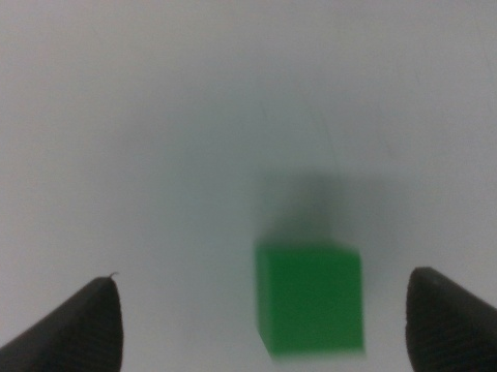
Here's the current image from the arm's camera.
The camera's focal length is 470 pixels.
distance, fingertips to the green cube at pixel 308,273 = 12.0 cm
